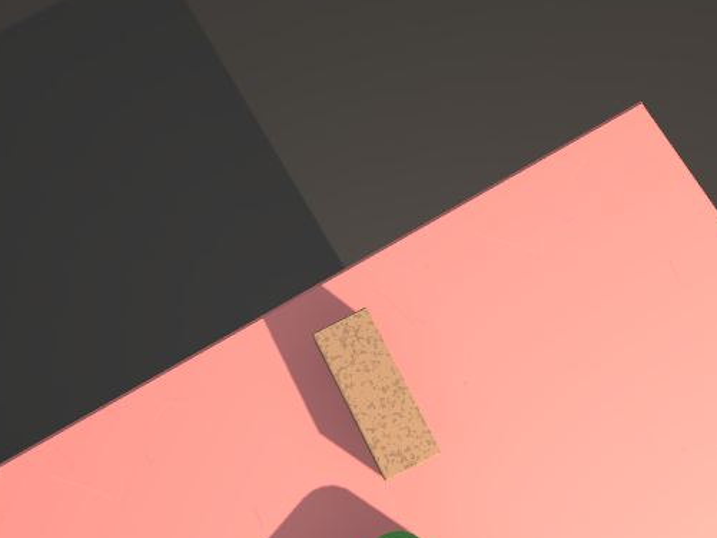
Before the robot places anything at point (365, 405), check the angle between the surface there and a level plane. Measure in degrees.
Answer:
0
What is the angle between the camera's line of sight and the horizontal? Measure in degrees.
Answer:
77
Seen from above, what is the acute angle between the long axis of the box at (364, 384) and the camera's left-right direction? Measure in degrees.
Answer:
63
